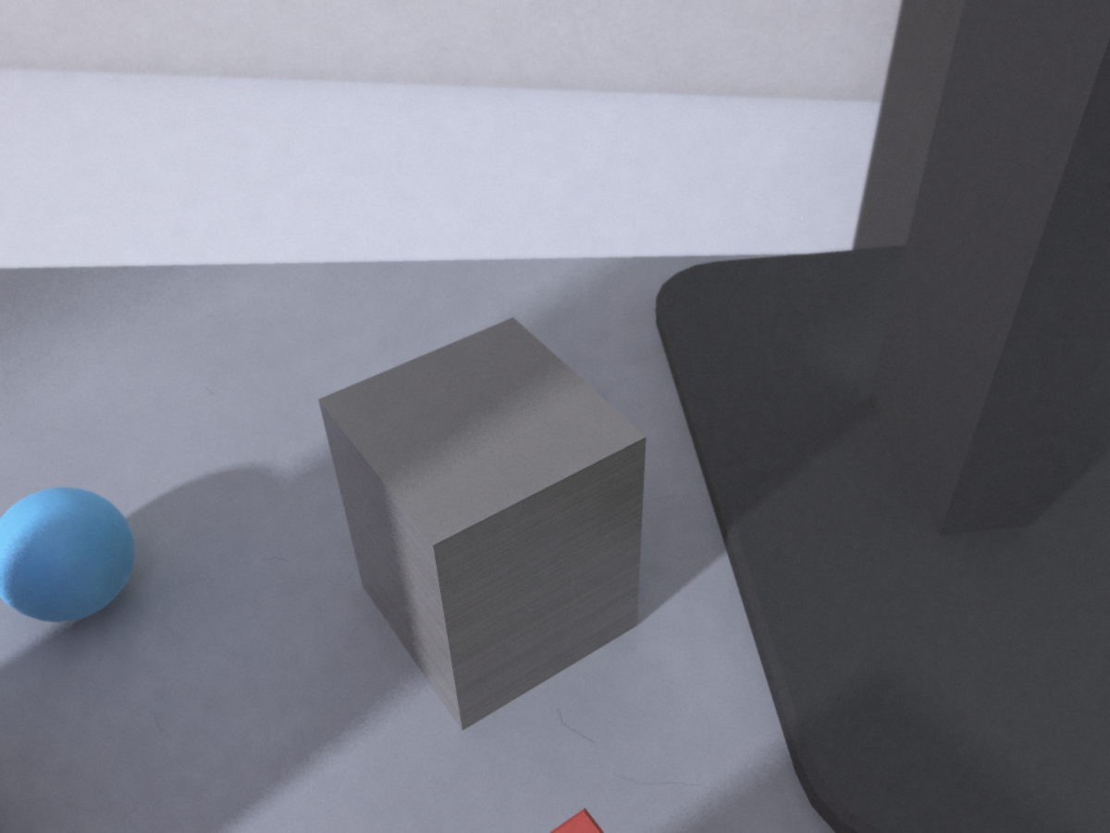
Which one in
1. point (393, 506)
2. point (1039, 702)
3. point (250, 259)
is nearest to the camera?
point (393, 506)

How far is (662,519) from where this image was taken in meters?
0.291

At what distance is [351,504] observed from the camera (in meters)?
0.246

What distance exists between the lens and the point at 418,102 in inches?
103.09

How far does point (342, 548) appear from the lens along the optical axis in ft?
0.940

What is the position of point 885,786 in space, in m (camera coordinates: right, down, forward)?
(0.071, 0.079, 0.220)

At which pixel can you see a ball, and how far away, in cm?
(63, 553), 24.9 cm

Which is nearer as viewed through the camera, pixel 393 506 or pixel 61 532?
pixel 393 506

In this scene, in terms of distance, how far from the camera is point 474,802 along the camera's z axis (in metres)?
0.230

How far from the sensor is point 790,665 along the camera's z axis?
243 mm

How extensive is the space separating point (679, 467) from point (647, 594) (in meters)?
0.049

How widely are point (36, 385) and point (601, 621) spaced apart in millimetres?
214

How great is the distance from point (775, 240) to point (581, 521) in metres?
1.970

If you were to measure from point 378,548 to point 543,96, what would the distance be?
253.1 cm

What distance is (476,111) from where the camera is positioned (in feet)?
8.436

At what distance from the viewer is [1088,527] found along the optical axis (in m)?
0.272

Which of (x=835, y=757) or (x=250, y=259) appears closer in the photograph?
(x=835, y=757)

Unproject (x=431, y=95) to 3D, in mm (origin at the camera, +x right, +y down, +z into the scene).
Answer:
(-319, -827, 2645)
